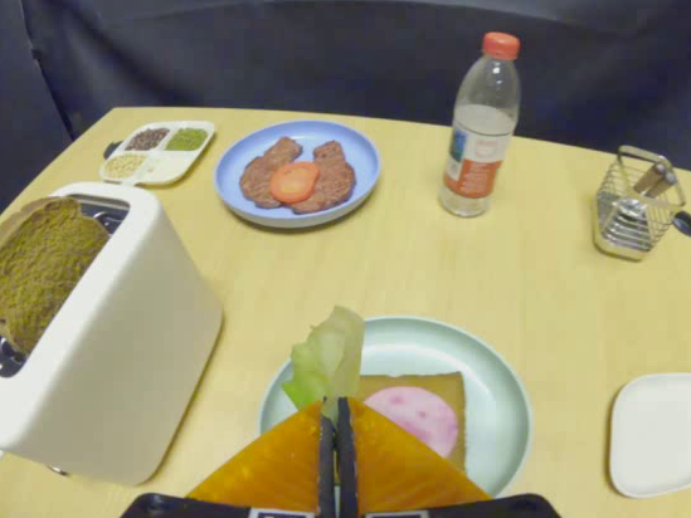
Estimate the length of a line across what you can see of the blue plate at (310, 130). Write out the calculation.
Physical span ≈ 20.8 cm
Edge pixels: (217, 187), (379, 160)
Span in pixels = √((379 - 217)² + (187 - 160)²) = 164 px
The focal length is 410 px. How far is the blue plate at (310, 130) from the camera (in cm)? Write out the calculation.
Depth = focal length · physical span / span in pixels = 410 · 20.8 / 164 = 52.0 cm
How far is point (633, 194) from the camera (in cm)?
35.2
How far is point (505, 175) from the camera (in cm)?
51.7
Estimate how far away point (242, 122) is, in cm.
62.8
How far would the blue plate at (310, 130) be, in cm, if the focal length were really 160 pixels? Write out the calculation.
Depth = focal length · physical span / span in pixels = 160 · 20.8 / 164 = 20.3 cm
